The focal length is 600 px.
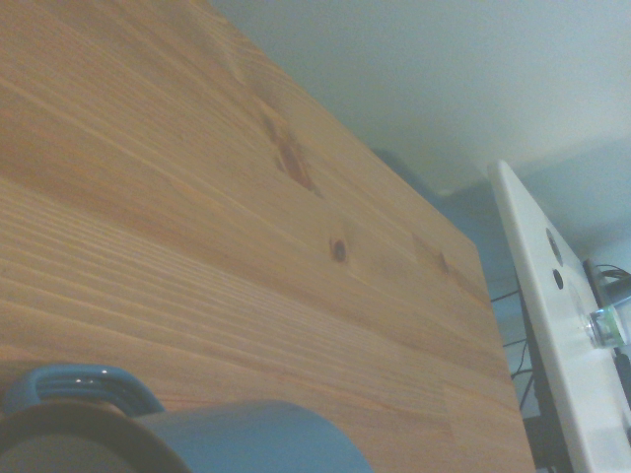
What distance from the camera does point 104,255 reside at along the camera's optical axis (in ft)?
0.71

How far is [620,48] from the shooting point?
873 mm

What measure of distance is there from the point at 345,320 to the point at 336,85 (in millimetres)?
565

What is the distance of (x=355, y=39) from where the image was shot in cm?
78.1

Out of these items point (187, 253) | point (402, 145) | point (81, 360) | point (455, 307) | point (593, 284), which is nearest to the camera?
point (81, 360)

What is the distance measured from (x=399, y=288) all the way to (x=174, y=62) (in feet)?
0.77

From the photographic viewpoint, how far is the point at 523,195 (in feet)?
3.16

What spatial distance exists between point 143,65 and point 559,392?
0.65 meters

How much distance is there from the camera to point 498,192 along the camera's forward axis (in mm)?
890

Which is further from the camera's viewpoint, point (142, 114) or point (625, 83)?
point (625, 83)

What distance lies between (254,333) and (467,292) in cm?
36.9

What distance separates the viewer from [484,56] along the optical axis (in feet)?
2.78

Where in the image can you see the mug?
[247, 438]

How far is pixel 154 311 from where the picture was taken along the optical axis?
0.23 m

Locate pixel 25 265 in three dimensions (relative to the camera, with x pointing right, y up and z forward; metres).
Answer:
(-0.091, -0.009, 0.190)

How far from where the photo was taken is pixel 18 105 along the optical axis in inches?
8.22

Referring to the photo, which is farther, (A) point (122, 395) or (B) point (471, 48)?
(B) point (471, 48)

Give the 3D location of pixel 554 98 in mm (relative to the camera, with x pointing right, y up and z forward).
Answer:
(376, 218, 950)
